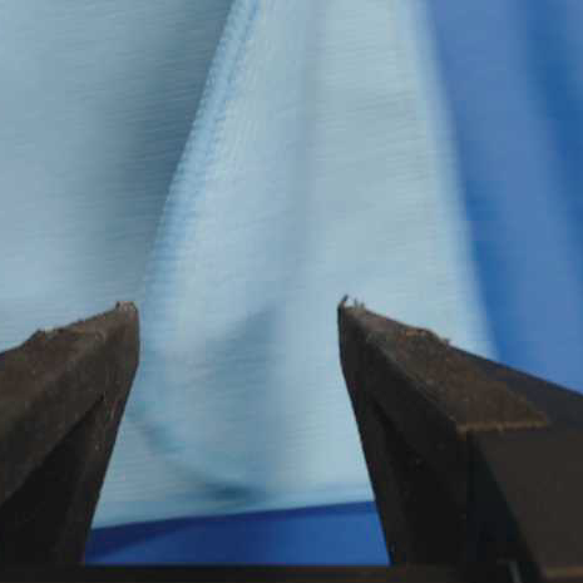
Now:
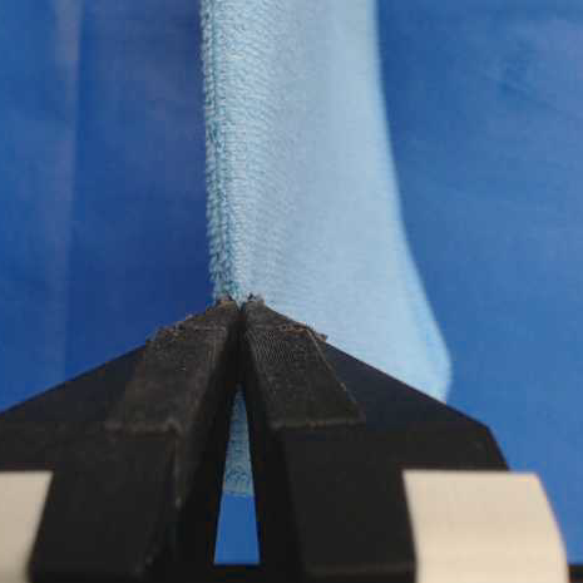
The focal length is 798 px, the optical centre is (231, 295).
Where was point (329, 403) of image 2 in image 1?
on the gripper
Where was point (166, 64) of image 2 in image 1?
out of view
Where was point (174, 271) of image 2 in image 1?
out of view
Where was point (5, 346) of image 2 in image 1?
out of view
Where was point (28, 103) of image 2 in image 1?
out of view
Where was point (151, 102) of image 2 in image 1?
out of view
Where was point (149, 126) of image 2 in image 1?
out of view
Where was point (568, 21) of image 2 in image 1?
out of view
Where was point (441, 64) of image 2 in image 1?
out of view
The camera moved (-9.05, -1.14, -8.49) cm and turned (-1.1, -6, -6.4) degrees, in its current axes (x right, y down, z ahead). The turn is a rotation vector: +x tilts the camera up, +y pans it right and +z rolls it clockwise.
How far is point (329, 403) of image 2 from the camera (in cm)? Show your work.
In image 1: it moves with the camera, so can't triangulate
Depth ≈ 9.0 cm
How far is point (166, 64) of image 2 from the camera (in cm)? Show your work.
In image 1: out of view, so can't triangulate
Depth ≈ 33.0 cm
